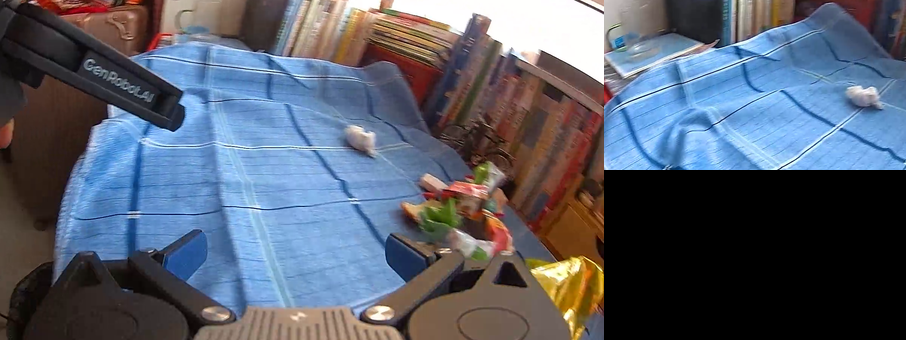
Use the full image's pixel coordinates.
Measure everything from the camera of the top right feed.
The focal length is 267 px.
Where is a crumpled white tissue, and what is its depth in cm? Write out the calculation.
Location: (863, 96)
Endpoints: (845, 95), (880, 98)
Apparent span = √((880 − 845)² + (98 − 95)²) = 35 px
Real span ≈ 5.3 cm
Depth = focal length × real span / apparent span = 267 × 5.3 / 35 = 40.4 cm
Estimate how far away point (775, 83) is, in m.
0.457
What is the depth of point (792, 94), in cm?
39.7
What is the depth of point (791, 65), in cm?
49.3
